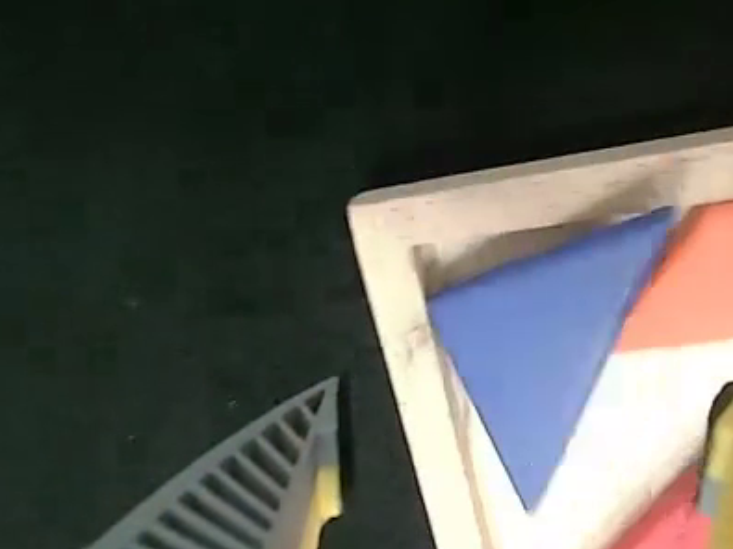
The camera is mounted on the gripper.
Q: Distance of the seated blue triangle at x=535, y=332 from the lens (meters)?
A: About 0.151 meters
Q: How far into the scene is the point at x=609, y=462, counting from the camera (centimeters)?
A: About 16.4 centimeters
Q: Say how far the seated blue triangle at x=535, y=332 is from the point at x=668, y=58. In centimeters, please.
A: About 5.2 centimeters
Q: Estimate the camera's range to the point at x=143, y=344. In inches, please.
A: About 7.1 inches
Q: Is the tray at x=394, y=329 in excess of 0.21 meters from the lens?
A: No
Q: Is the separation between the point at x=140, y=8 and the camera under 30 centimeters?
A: Yes
